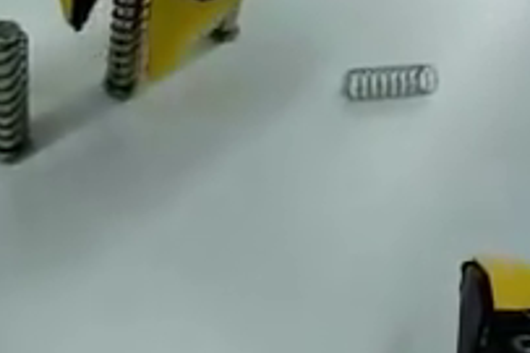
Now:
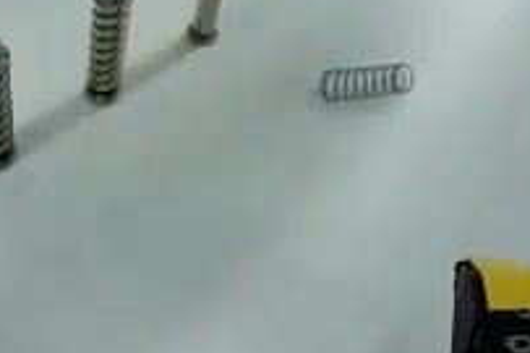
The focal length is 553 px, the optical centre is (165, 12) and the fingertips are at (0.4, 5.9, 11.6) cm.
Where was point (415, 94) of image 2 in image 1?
[438, 96]
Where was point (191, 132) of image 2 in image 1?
[212, 129]
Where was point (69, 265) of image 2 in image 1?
[82, 262]
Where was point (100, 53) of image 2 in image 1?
[120, 44]
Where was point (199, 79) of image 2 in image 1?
[219, 77]
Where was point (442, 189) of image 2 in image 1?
[465, 191]
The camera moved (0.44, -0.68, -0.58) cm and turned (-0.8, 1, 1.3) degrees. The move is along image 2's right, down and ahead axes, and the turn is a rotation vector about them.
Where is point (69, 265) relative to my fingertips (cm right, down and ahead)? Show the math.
Match in image 1: (82, 262)
Lens distortion: too large to triangulate
Estimated depth ≈ 17.7 cm
Right of the camera ≈ -3.4 cm
Down from the camera ≈ 8.8 cm
From the fingertips = (right, down, depth) − fingertips = (-3.4, 8.8, 17.7) − (0.4, 5.9, 11.6) = (-3.8, 2.9, 6.1) cm
If I closed now, would that point be between the fingertips? no
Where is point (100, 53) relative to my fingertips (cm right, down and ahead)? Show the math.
Match in image 1: (120, 44)
Lens distortion: small
With the camera's turn undone = (120, 44) rotated by (0.8, -1, -1.3) degrees = (111, 37)
Shift in y = 37 − 53 = -16 px
Pixels from centre = 37 − 12 = 25 px
Depth = (focal length × move down − pixels from centre × move ahead) / shift = (553 × (-0.68) − 25 × (-0.58)) / (-16) = (-376.04 − (-14.5)) / (-16) = -361.54 / (-16) = 22.6 cm
Right of the camera = (x − centre x) × depth / focal length = (100 − 165) × 22.6 / 553 = -2.7 cm
Down from the camera = (y − centre y) × depth / focal length = (53 − 12) × 22.6 / 553 = 1.7 cm
From the fingertips = (right, down, depth) − fingertips = (-2.7, 1.7, 22.6) − (0.4, 5.9, 11.6) = (-3.1, -4.2, 11.0) cm
If I closed now, would that point be between the fingertips? no
